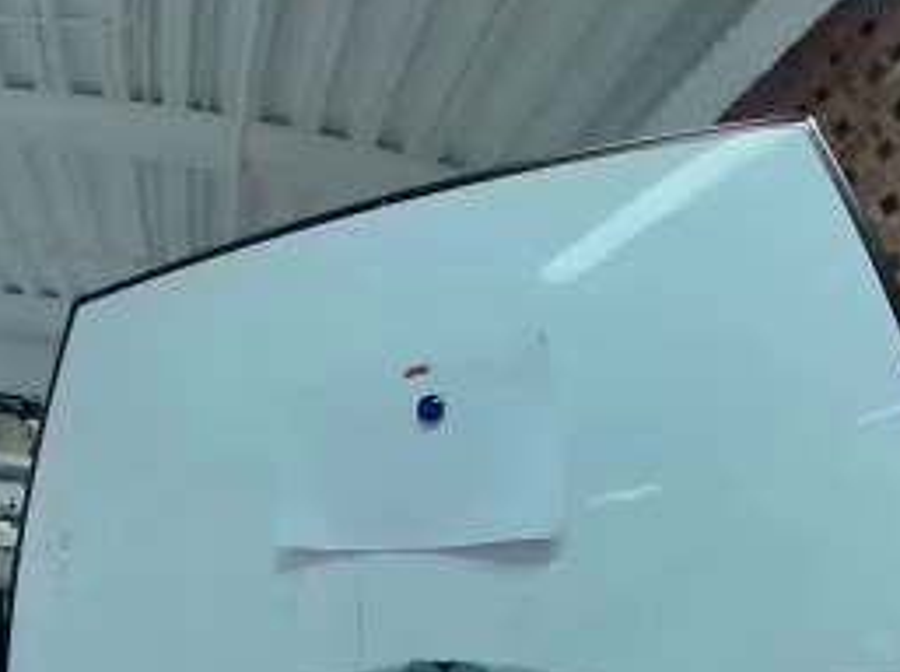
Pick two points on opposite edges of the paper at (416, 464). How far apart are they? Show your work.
Physical size ≈ 21.0 cm
Opposite edges: (408, 344), (423, 546)
Size in the image = √((423 − 408)² + (546 − 344)²) = 203 px
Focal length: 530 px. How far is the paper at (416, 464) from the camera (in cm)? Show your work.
Distance from the camera = focal length × physical size ÷ size in the image = 530 × 21.0 ÷ 203 = 54.8 cm
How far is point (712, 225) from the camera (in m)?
0.496
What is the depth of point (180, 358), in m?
0.673
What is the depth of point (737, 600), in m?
0.383
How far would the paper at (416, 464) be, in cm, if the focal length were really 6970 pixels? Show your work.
Distance from the camera = focal length × physical size ÷ size in the image = 6970 × 21.0 ÷ 203 = 721.0 cm
